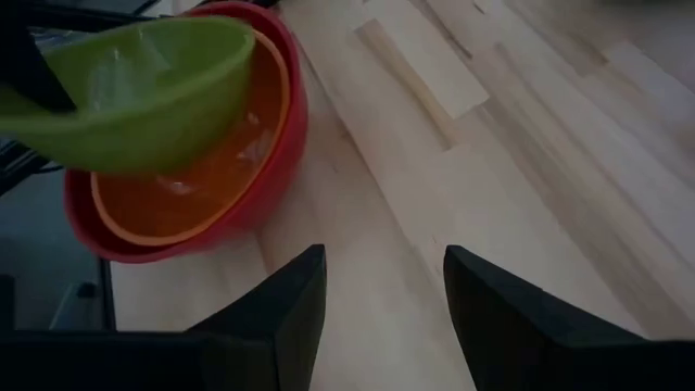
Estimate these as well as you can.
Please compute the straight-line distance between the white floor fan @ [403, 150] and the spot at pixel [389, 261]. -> can't see any white floor fan
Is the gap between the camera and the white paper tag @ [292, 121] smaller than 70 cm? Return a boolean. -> not in the image
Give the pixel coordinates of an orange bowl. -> [186, 186]
